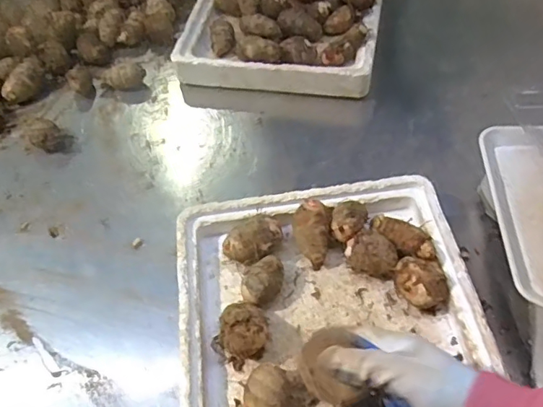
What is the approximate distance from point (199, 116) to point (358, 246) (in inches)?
13.48

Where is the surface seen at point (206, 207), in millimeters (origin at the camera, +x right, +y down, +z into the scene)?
(-75, 5, 596)

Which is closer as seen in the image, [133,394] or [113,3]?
[133,394]

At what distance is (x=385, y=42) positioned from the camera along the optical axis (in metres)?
0.841

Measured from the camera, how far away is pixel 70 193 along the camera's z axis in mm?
692

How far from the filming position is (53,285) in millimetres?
609

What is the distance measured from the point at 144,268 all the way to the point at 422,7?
2.154 ft

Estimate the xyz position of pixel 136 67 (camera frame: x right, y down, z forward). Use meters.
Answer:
(-0.210, -0.211, 0.793)

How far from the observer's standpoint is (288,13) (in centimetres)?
80.5

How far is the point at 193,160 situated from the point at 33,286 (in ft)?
0.842

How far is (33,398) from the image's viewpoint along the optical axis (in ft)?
1.730

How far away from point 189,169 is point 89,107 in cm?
22.6

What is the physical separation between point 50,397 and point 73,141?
0.375 meters

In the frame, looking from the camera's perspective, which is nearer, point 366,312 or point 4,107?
point 366,312

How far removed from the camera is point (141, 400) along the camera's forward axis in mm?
517

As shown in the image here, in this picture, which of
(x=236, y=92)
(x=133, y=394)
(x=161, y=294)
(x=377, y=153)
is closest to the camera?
(x=133, y=394)

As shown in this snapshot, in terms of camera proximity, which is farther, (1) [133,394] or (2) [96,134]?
(2) [96,134]

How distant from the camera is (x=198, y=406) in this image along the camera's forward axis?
1.524 ft

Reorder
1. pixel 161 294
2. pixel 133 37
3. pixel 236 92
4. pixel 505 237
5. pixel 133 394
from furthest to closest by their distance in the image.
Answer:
1. pixel 133 37
2. pixel 236 92
3. pixel 161 294
4. pixel 133 394
5. pixel 505 237

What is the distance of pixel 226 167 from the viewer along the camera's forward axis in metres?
0.698

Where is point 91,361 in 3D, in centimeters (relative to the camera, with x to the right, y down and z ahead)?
(-19.3, 16.9, 54.6)

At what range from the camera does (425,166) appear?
2.219 ft

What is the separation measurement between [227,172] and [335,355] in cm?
35.6
